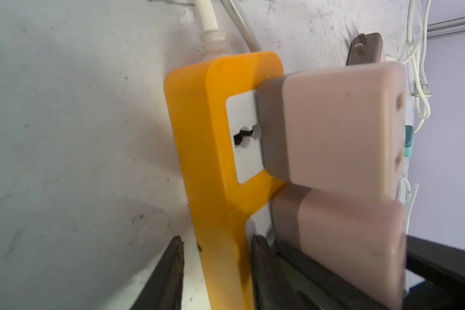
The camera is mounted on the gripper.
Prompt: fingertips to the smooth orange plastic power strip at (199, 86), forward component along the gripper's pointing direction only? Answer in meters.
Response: 0.015 meters

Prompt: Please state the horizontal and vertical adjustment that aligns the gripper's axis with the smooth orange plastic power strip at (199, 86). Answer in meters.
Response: left by 0.006 meters / up by 0.065 meters

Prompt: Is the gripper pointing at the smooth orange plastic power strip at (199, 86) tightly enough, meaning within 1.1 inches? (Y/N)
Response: N

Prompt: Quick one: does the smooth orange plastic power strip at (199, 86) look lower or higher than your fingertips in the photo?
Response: higher

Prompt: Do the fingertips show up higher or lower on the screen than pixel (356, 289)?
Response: higher

